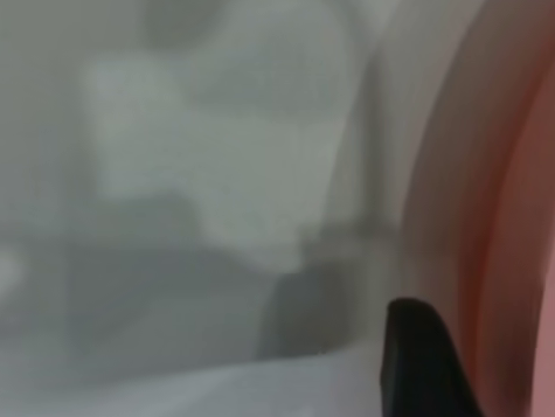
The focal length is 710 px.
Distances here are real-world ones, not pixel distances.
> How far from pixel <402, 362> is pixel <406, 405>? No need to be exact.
roughly 1 centimeter
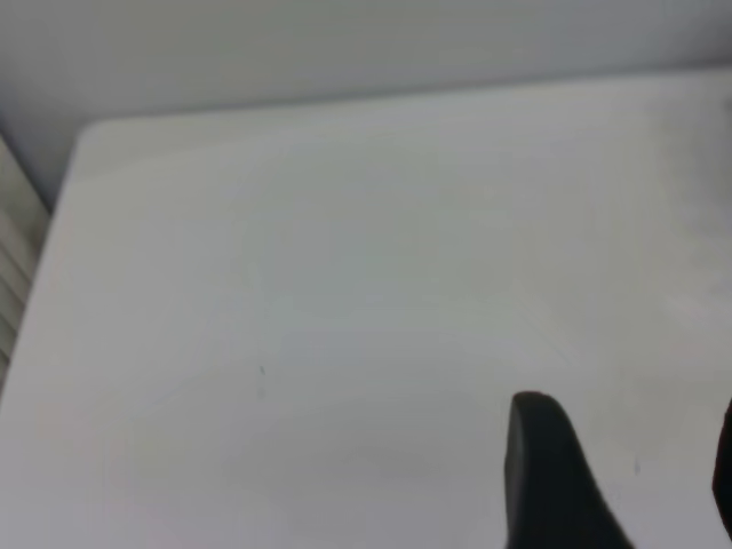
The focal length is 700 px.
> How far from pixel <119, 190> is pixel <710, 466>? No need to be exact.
roughly 59 centimeters
